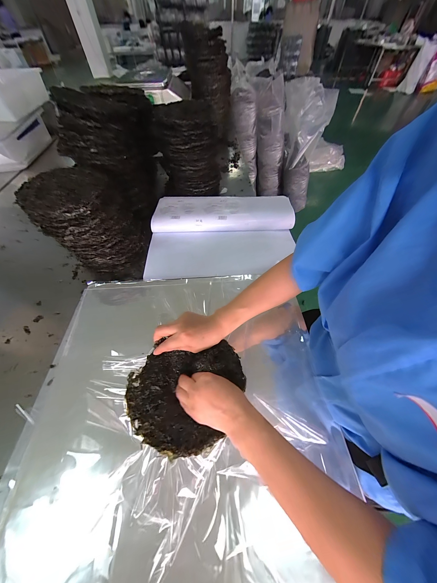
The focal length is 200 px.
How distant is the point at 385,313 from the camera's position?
19.6 cm

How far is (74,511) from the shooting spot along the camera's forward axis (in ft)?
1.012

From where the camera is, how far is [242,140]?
62.45 inches

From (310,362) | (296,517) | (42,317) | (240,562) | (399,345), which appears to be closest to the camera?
(399,345)

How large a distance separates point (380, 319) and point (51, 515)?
537mm

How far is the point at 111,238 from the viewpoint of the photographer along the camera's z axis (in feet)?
1.714

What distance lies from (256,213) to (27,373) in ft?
2.498

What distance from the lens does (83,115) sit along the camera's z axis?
48.9 cm

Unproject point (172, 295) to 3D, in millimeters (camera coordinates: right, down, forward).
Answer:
(-121, 12, 527)

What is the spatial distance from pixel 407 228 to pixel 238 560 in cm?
47.0

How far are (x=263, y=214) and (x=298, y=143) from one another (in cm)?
132.7

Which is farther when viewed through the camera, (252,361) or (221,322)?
(252,361)

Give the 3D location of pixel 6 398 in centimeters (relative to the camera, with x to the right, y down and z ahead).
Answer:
(-42.4, 21.5, 39.8)

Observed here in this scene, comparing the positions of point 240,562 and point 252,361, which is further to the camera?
point 252,361

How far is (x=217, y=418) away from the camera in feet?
0.934

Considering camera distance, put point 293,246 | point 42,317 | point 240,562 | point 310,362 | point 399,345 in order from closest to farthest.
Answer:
point 399,345, point 240,562, point 310,362, point 42,317, point 293,246

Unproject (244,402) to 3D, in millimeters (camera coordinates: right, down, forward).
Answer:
(39, 164, 294)

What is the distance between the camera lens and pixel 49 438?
35.8cm

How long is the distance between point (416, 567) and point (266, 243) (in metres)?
0.647

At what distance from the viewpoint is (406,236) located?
195 mm

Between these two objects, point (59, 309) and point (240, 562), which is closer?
point (240, 562)

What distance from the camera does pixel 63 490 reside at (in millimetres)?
322

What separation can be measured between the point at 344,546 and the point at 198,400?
7.91 inches
